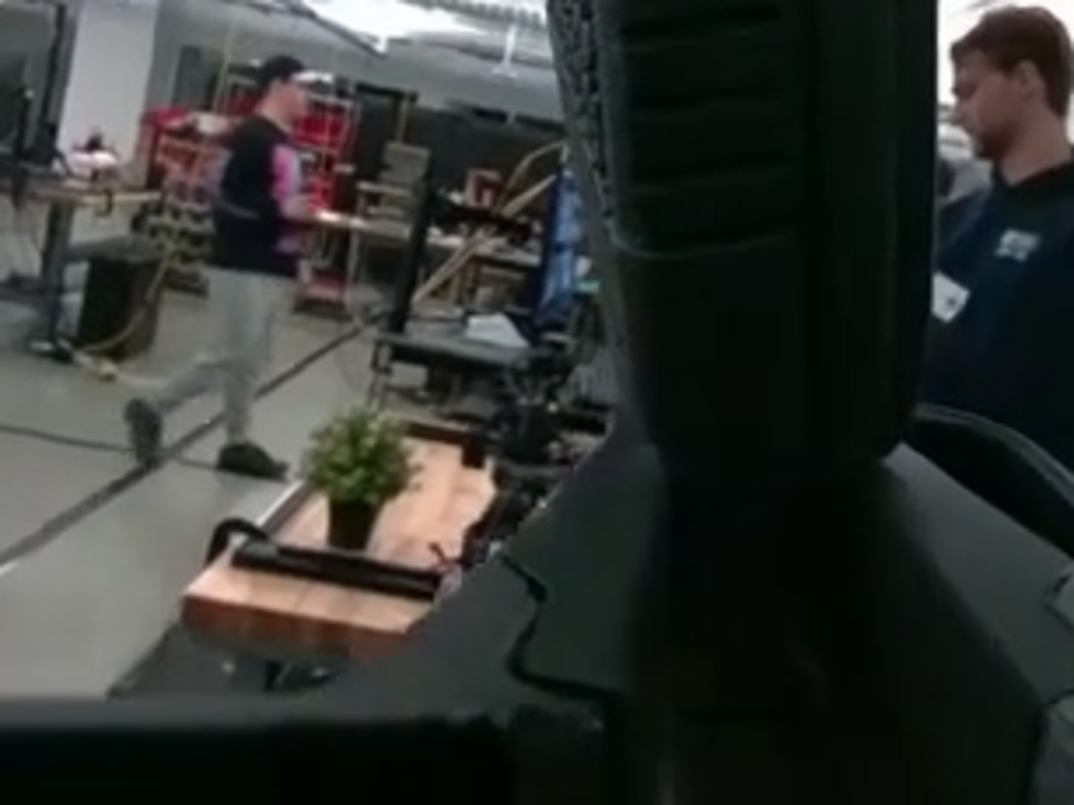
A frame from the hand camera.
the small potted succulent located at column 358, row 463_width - 160 millimeters.
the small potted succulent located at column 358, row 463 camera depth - 1809 millimeters.
